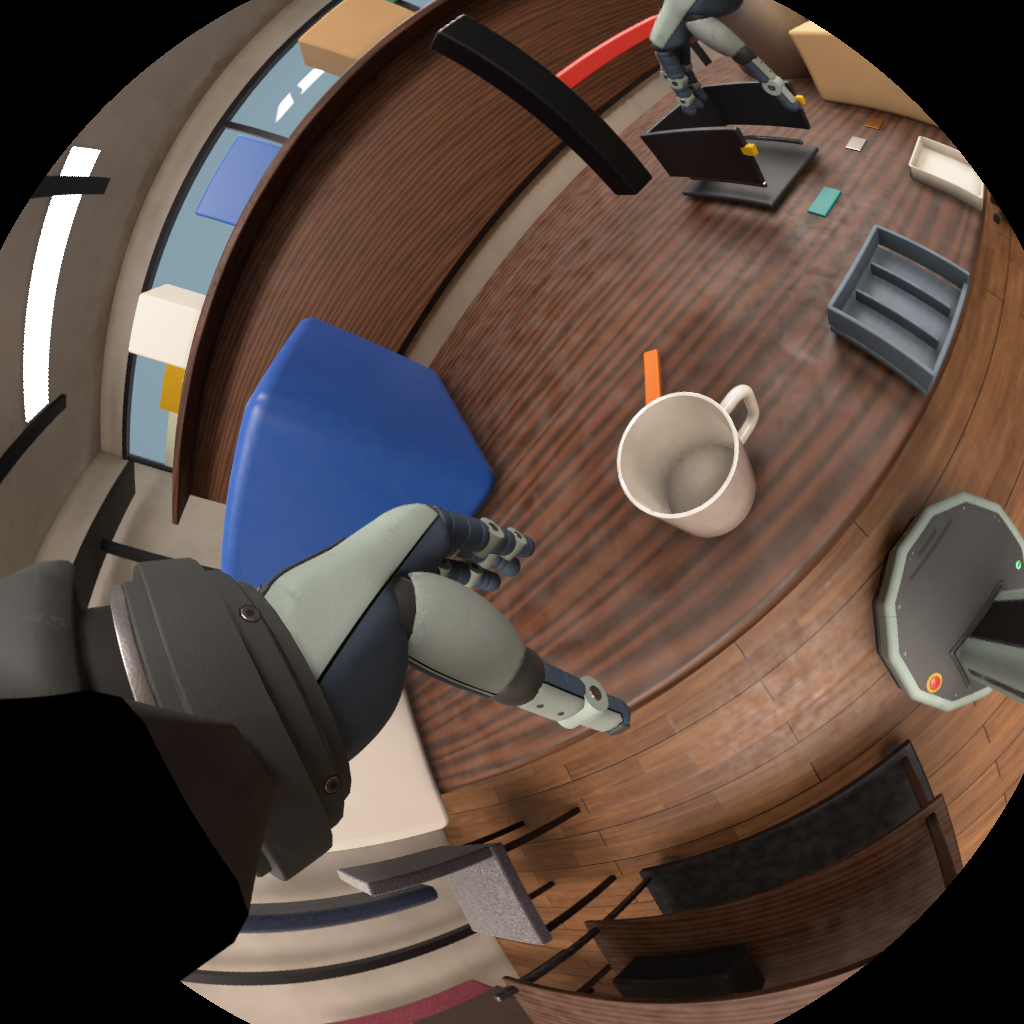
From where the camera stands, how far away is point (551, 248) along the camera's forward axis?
60.4cm

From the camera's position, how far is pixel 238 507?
35.7 centimetres

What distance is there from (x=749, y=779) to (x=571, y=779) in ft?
2.491

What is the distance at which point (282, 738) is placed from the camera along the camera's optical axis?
31 mm

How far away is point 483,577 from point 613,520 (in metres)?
0.231

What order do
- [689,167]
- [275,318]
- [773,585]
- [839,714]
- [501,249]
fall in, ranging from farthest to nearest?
[501,249], [275,318], [839,714], [689,167], [773,585]

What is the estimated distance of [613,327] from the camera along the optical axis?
1.416ft

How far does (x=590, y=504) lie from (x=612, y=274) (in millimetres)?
385

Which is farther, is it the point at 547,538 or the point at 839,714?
the point at 839,714

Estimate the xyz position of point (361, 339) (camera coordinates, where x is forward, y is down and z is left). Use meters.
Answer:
(0.650, -0.380, 0.332)

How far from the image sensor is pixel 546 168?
1789 millimetres

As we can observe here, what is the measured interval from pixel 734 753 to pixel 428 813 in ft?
3.216

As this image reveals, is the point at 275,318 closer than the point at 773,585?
No

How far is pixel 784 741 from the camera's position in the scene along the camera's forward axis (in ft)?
2.193

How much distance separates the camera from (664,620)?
303 millimetres

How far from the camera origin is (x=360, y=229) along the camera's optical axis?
0.820 m

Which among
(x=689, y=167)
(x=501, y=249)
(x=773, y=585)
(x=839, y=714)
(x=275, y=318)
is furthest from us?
(x=501, y=249)

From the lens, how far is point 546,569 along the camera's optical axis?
16.95 inches

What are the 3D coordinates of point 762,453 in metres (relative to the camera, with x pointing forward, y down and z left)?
(0.262, -0.055, -0.233)

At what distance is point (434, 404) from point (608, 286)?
0.365 meters

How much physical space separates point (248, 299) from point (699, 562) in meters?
1.451

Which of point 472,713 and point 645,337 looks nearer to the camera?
point 645,337

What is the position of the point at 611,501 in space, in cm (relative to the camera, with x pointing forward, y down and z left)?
(38.2, -1.2, -11.3)
